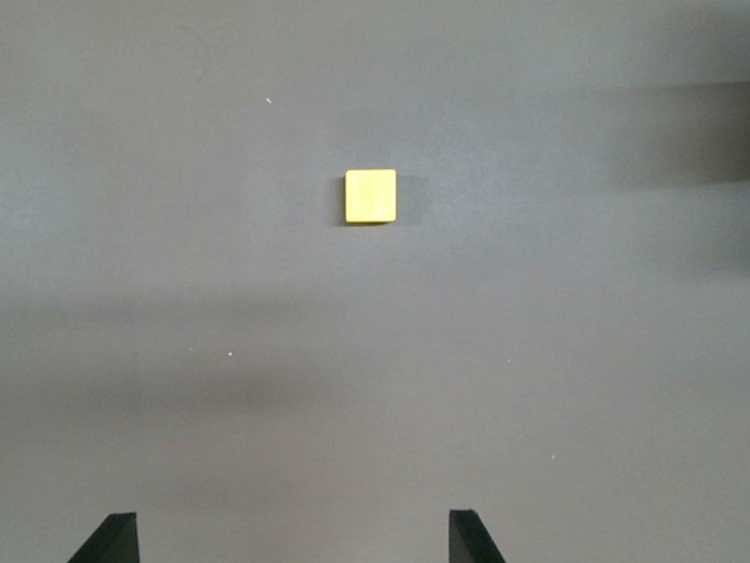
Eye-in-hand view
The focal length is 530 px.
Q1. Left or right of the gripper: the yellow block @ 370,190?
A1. I'd say right.

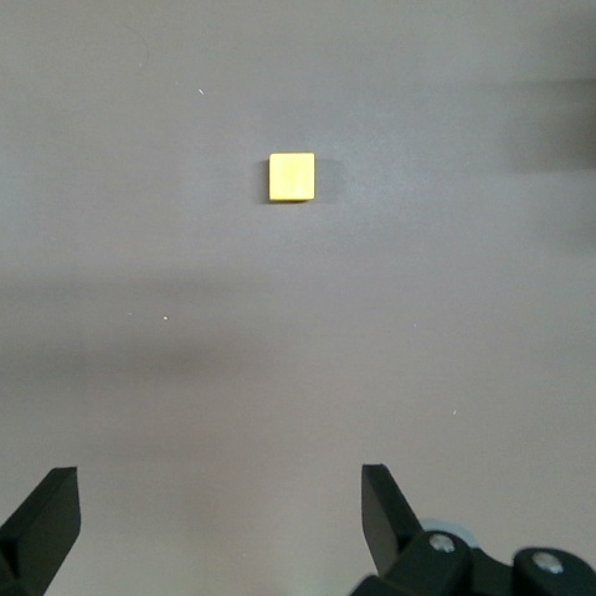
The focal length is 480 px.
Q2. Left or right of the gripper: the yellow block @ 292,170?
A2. I'd say right.

